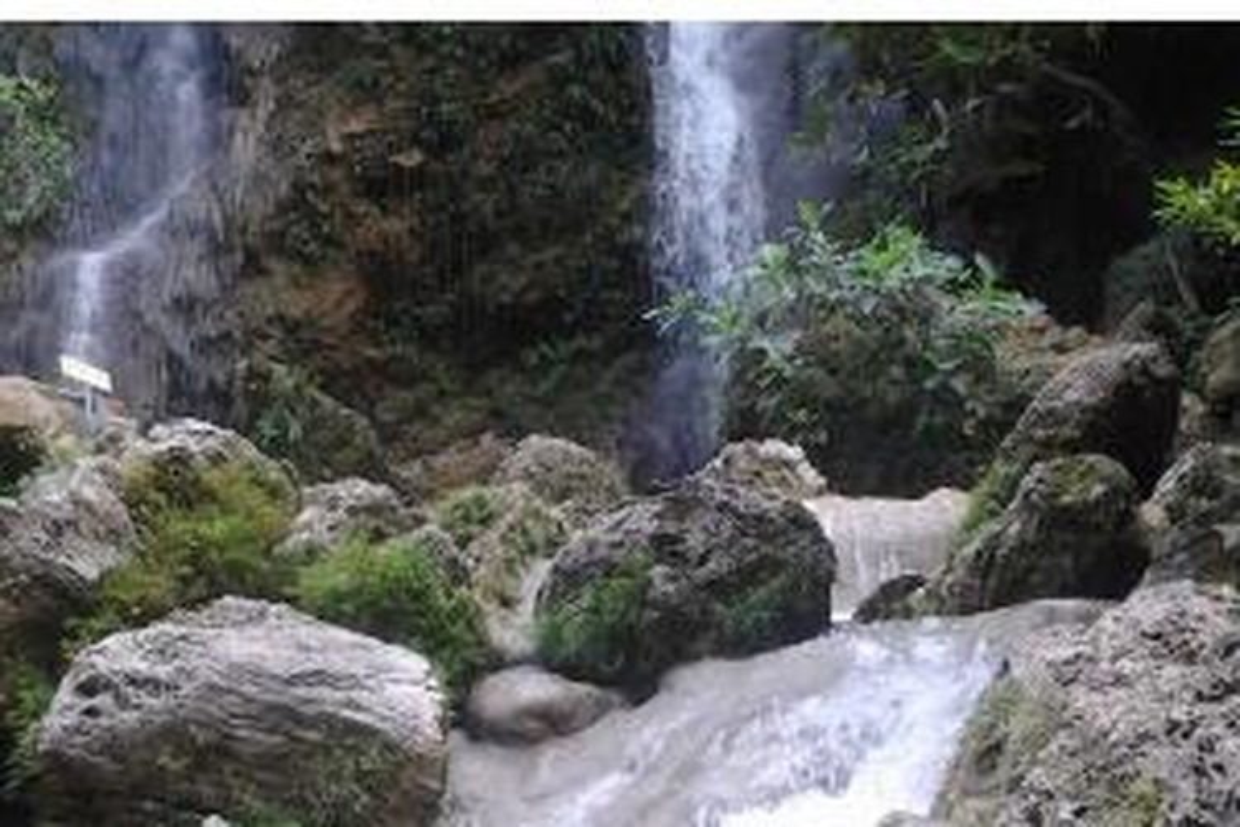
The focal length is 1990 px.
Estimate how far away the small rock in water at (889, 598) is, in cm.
691.4
